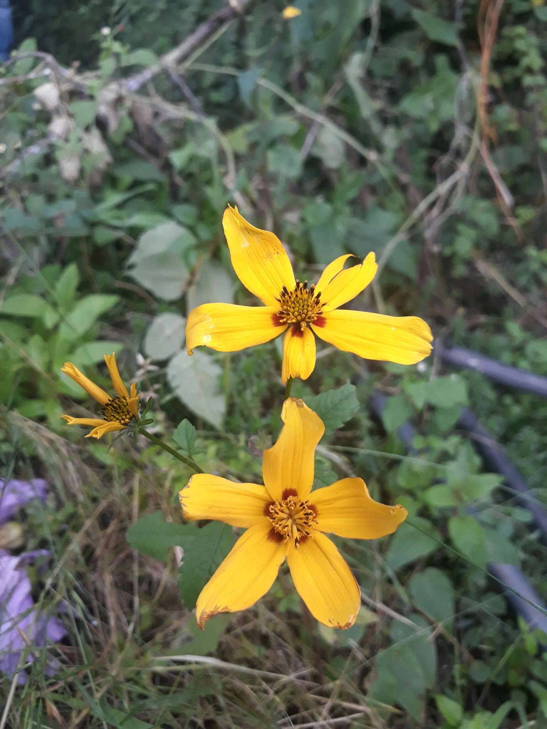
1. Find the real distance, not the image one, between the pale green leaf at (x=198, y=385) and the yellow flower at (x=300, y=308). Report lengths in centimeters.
8.9 cm
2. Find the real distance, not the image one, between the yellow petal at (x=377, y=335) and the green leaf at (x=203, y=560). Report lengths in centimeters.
6.1 cm
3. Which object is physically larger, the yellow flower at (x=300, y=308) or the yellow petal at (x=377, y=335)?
the yellow flower
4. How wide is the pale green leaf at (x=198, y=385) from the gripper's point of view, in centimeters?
1.8 cm
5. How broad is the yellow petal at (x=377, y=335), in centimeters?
1.0 cm
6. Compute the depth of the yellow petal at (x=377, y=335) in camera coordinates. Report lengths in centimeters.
14.4 cm
